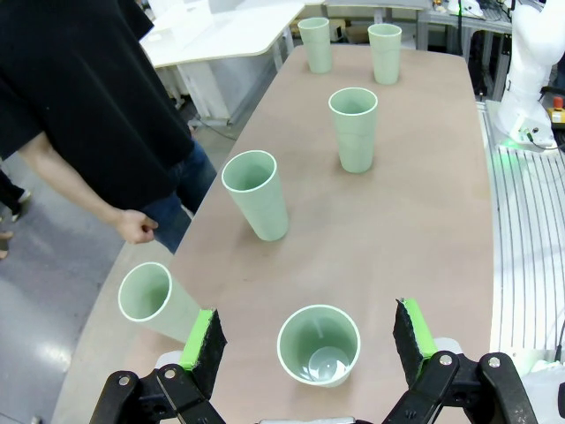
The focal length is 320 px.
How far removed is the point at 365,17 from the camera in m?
2.992

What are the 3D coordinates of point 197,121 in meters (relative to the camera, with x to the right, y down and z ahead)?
(-0.725, -0.805, 2.505)

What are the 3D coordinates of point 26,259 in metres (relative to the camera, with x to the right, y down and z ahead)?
(-2.223, 0.348, 2.105)

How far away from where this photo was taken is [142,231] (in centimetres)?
69.7

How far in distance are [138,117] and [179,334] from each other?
1.631 ft

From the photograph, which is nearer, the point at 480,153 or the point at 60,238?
the point at 480,153

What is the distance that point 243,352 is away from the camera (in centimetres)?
48.3

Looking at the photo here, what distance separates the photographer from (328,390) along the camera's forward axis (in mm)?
423

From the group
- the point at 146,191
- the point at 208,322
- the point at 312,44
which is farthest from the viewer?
the point at 312,44

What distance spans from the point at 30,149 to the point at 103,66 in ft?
0.741

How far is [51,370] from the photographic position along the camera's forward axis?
4.839ft

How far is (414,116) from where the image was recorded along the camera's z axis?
2.379 feet

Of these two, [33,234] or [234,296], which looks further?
[33,234]

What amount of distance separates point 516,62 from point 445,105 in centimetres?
27.1

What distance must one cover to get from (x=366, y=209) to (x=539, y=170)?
609 millimetres

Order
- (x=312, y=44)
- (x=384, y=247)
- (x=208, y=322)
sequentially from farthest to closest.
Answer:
(x=312, y=44) > (x=384, y=247) > (x=208, y=322)

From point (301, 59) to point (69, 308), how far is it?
6.583 ft

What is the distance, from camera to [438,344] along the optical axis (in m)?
0.101

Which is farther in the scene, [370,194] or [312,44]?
[312,44]

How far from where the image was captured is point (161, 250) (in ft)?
6.054

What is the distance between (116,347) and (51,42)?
1596mm

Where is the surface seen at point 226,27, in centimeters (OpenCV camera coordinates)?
(-29.3, -95.4, 138.9)

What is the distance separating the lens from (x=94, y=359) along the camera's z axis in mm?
1489
